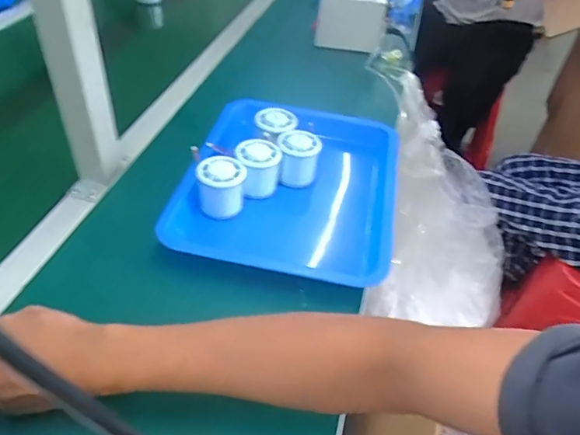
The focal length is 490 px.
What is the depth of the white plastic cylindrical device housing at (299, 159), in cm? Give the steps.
Opposite edges: (298, 129), (298, 188)
Actual size ~ 7.8 cm
Apparent size = 188 - 129 = 59 px
Distance from the camera = focal length * actual size / apparent size = 490 * 7.8 / 59 = 64.8 cm
